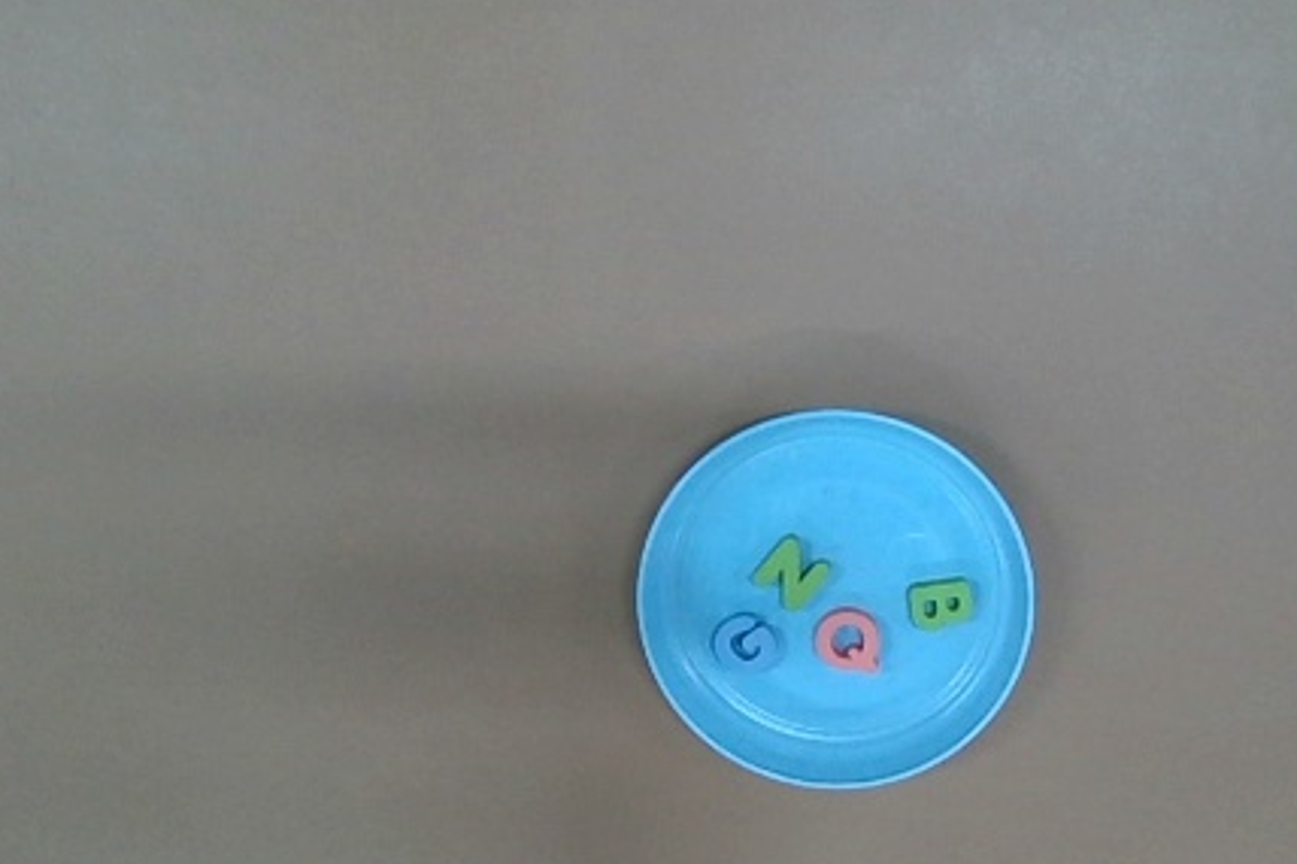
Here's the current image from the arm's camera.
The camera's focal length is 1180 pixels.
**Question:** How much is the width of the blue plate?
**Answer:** roughly 198 millimetres

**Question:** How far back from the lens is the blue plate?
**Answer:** roughly 590 millimetres

